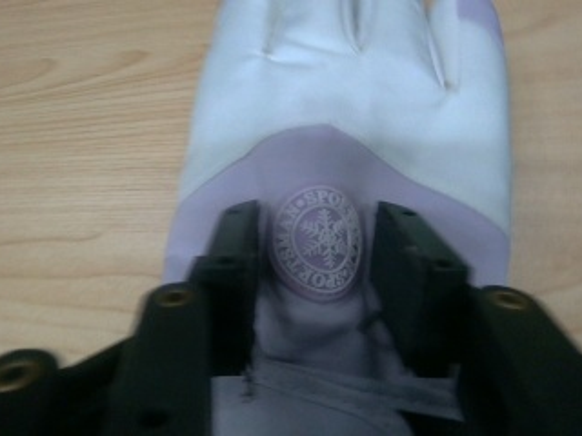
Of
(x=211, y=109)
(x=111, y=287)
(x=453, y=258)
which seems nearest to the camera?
(x=453, y=258)

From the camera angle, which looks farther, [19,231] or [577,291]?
[19,231]

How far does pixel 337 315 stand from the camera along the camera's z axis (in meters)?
0.092

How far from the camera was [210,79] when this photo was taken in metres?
0.126

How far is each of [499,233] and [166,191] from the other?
0.117 meters

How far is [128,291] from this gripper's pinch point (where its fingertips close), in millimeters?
73

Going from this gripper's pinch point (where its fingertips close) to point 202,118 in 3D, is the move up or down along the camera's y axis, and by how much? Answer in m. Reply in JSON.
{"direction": "up", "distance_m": 0.036}

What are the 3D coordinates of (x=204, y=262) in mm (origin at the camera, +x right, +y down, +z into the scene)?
(-16, 8, 73)

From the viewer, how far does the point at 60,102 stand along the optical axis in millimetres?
184

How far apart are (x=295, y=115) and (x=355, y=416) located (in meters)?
0.073

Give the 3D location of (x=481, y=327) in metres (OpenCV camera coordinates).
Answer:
(0.031, 0.018, 0.065)

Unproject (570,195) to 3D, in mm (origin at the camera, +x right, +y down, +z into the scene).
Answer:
(95, -8, 137)

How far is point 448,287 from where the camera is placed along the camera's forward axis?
72 millimetres

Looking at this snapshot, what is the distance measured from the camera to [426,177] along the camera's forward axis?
0.335 feet

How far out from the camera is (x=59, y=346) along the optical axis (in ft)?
0.447

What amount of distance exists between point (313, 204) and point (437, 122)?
39 millimetres

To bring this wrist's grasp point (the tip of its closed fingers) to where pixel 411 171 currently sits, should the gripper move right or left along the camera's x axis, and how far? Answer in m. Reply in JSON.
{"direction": "right", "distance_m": 0.026}

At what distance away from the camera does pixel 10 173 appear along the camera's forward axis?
6.69 inches

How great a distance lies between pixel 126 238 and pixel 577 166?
0.546ft

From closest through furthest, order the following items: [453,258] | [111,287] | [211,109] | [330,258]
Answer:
[453,258] < [330,258] < [211,109] < [111,287]

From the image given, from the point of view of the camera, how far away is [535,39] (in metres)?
0.166

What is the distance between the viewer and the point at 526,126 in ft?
0.492

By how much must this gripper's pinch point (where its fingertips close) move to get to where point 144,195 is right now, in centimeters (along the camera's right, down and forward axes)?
(-6.4, -1.6, 4.5)

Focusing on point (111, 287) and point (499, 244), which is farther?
point (111, 287)

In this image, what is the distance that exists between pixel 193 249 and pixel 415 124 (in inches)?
2.62

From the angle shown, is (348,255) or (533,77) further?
(533,77)

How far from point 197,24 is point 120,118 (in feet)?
0.206
